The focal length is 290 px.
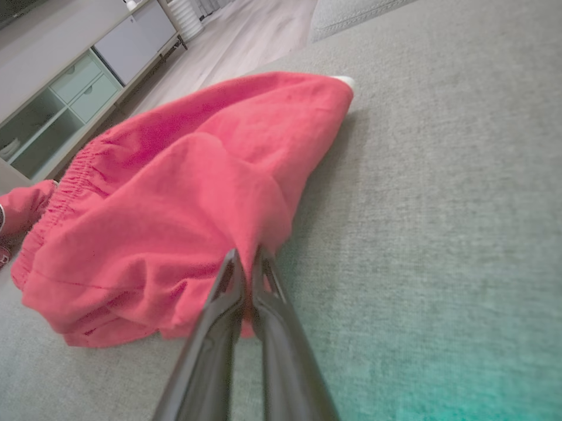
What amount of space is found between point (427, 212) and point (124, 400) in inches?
5.96

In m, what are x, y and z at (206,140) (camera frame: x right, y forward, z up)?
(-0.029, 0.112, 0.027)

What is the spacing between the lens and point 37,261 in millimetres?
109

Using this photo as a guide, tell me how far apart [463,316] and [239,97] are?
0.461ft

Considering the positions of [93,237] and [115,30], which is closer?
[93,237]

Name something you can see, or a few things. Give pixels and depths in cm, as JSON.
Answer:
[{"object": "red cloth", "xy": [175, 198], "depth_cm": 11.0}, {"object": "low cabinet", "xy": [45, 123], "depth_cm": 164.1}]

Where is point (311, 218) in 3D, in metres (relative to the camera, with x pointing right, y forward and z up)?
(0.013, 0.132, -0.004)

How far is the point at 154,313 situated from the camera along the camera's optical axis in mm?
102

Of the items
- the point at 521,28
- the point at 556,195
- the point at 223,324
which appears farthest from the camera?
the point at 521,28

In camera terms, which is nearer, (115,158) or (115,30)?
(115,158)

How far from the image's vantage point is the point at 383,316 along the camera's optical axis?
9.5 cm

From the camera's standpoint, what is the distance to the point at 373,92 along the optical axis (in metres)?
0.172

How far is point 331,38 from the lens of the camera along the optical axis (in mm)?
277

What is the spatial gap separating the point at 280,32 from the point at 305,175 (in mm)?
1864

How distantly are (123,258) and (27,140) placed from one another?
210.3cm

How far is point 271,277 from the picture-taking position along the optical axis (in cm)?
8.4

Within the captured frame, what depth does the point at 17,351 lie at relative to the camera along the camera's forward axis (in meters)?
0.181

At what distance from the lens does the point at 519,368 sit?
0.074 meters
